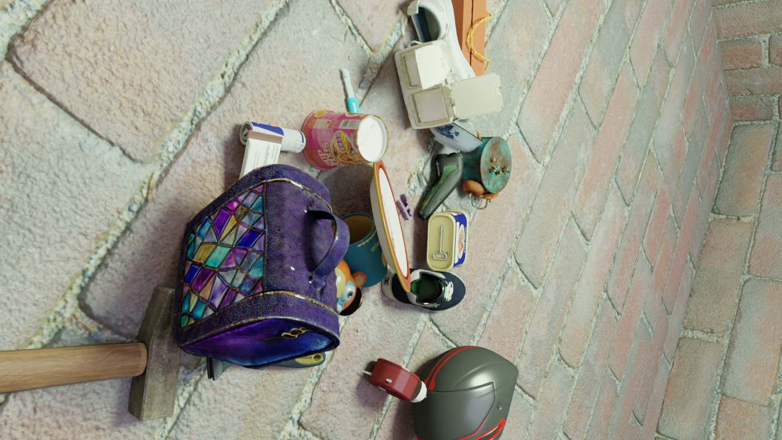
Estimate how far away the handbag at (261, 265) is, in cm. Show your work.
Edge pixels: (259, 168), (259, 368)
Physical size across the view ≈ 23.9 cm
Apparent size = 368 - 168 = 200 px
Focal length ≈ 560 px
Depth = focal length × physical size / apparent size = 560 × 23.9 / 200 = 66.9 cm
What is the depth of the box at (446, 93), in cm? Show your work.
Edge pixels: (404, 100), (499, 76)
Physical size across the view ≈ 16.3 cm
Apparent size = √((499 - 404)² + (100 - 76)²) = 98 px
Depth = focal length × physical size / apparent size = 560 × 16.3 / 98 = 93.1 cm
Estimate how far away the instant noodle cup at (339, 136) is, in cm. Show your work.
Edge pixels: (301, 131), (387, 131)
Physical size across the view ≈ 13.1 cm
Apparent size = 387 - 301 = 86 px
Depth = focal length × physical size / apparent size = 560 × 13.1 / 86 = 85.3 cm
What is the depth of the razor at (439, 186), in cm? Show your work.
Edge pixels: (448, 153), (426, 219)
Physical size across the view ≈ 13.5 cm
Apparent size = √((448 - 426)² + (219 - 153)²) = 70 px
Depth = focal length × physical size / apparent size = 560 × 13.5 / 70 = 108.0 cm
